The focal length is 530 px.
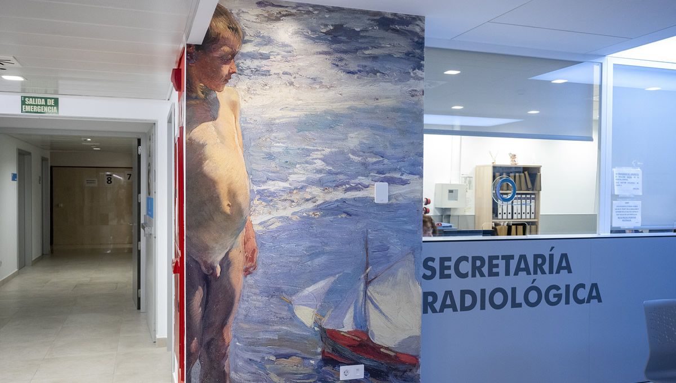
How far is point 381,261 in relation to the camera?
11.4 ft

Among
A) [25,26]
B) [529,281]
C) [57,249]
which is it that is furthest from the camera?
[57,249]

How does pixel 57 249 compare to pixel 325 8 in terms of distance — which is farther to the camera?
pixel 57 249

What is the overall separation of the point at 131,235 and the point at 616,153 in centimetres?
1303

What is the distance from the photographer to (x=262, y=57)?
3.20 meters

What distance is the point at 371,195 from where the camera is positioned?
3.44m

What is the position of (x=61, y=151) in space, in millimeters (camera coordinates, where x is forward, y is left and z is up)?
(14195, 7374, 1060)

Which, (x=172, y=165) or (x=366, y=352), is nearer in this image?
(x=366, y=352)

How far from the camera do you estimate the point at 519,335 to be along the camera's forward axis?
4.07 meters

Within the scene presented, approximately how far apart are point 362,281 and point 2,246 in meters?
7.74

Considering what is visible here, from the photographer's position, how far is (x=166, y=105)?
5.39m

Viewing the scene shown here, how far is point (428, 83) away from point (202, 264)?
221 centimetres

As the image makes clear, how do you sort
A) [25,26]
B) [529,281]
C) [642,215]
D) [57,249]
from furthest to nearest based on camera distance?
1. [57,249]
2. [642,215]
3. [529,281]
4. [25,26]

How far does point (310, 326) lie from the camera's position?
3303 millimetres

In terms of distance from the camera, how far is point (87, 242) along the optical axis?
14.6 meters

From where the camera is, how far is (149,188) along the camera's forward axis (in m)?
6.02

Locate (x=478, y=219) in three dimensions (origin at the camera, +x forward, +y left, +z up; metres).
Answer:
(4.99, -1.32, -0.26)

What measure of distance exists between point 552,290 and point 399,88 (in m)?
2.05

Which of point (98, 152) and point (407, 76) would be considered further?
point (98, 152)

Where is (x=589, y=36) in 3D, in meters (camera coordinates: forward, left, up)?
(4.05, -1.92, 1.18)

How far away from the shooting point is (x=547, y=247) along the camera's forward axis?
13.6ft

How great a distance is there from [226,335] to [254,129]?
1243 mm

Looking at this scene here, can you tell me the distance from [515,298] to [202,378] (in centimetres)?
235
